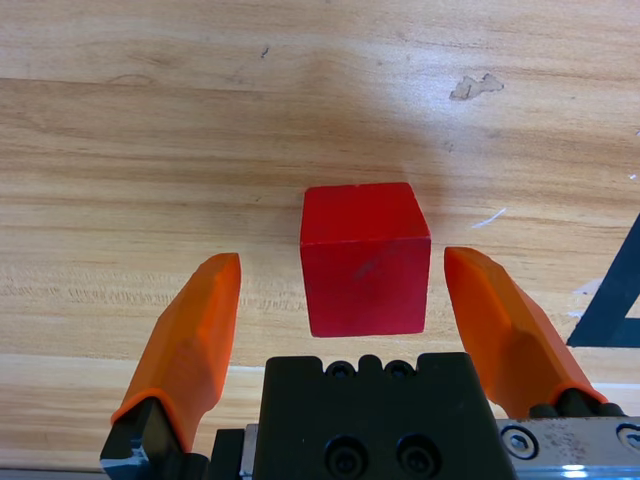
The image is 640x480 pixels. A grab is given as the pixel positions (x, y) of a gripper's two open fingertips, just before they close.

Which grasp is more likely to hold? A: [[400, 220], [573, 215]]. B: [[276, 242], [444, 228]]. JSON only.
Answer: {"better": "B", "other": "finger_hits_object"}

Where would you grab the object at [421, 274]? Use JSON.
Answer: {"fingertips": [[279, 246], [442, 238]]}

